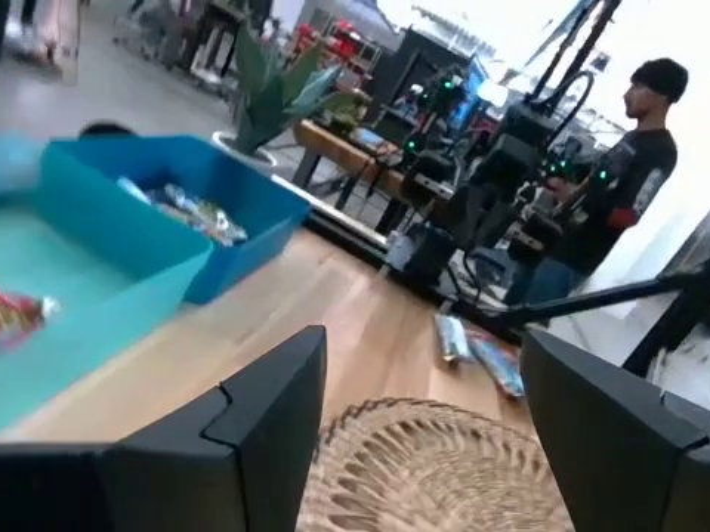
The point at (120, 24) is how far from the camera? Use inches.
197.1
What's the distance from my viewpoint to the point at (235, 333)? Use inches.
16.9
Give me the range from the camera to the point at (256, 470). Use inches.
2.6
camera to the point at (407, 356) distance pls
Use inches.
21.2
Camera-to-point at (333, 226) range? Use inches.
30.7
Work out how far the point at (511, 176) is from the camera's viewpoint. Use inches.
21.0
